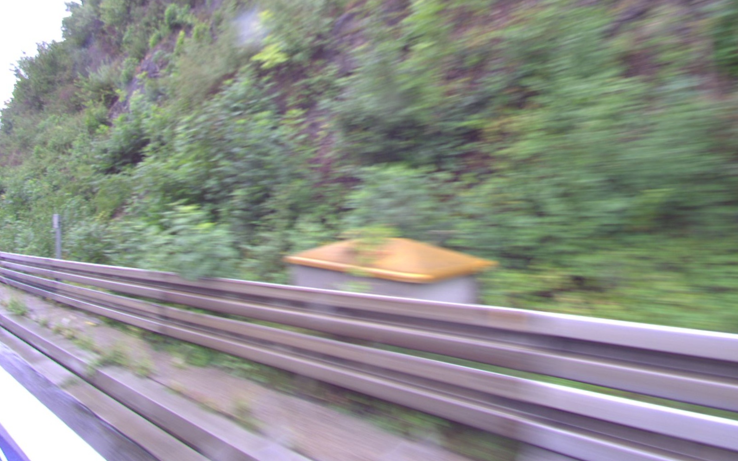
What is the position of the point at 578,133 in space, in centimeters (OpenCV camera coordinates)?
(280, -125, 616)

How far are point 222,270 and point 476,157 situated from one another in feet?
15.3

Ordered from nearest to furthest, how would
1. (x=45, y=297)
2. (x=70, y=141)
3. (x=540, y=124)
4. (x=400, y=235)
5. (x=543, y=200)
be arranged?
1. (x=400, y=235)
2. (x=543, y=200)
3. (x=540, y=124)
4. (x=45, y=297)
5. (x=70, y=141)

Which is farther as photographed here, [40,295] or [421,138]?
[40,295]

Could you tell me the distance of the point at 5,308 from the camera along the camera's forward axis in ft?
25.2

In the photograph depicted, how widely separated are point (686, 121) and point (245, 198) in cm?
667

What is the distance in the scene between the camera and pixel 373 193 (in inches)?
255

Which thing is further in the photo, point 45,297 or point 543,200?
point 45,297

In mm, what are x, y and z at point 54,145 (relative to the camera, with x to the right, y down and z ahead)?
(-18372, -4837, 26612)

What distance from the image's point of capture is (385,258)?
376cm

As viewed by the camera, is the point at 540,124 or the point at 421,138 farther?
the point at 421,138

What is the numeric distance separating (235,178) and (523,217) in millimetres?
5920

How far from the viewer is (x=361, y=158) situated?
24.2 feet

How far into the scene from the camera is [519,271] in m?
5.23

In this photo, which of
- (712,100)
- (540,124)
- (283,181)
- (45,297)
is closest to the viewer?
(712,100)

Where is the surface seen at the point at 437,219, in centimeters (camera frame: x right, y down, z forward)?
(75, -12, 509)

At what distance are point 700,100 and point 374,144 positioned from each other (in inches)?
156

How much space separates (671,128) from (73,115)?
39986 mm

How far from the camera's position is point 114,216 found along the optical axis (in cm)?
1274

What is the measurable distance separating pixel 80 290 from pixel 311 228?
191 inches

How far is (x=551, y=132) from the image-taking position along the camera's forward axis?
5.25 meters

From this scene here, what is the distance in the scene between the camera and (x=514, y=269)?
5.04 metres

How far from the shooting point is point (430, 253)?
390cm
